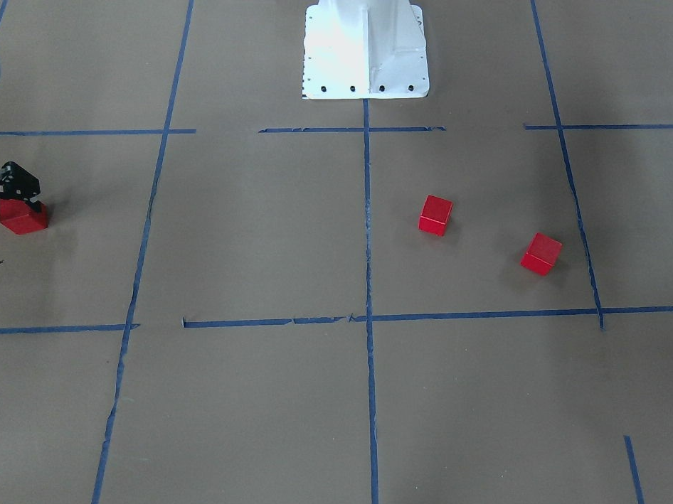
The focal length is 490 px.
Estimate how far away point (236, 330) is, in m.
0.82
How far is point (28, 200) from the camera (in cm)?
79.8
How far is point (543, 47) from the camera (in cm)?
111.6
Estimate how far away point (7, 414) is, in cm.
75.1
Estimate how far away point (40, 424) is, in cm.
74.9
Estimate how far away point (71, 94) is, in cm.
100.0
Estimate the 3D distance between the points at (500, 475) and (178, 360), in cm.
54.0
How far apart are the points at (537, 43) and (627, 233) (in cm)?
49.8
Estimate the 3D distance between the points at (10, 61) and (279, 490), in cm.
102.4
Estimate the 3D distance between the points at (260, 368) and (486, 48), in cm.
83.9
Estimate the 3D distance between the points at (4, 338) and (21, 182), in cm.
25.4
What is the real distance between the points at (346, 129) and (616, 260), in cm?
58.1
